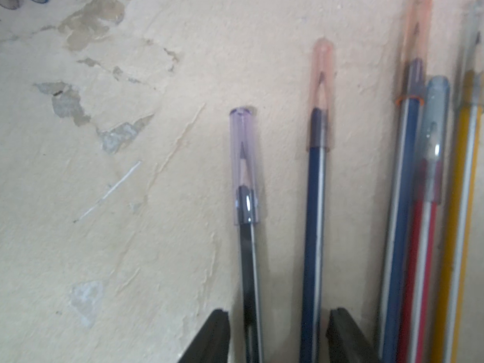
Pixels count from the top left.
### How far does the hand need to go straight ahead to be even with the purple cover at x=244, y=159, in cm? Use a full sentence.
Looking down the gripper's axis, the fingertips are behind the purple cover at x=244, y=159 by 4.6 centimeters.

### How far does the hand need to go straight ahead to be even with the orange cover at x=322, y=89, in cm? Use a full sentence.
Looking down the gripper's axis, the fingertips are behind the orange cover at x=322, y=89 by 6.1 centimeters.

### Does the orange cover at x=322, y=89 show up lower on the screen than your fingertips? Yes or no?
No.

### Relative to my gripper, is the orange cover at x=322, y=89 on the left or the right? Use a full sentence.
From the hand's current position, the orange cover at x=322, y=89 is to the right.

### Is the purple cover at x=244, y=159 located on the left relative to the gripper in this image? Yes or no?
Yes.

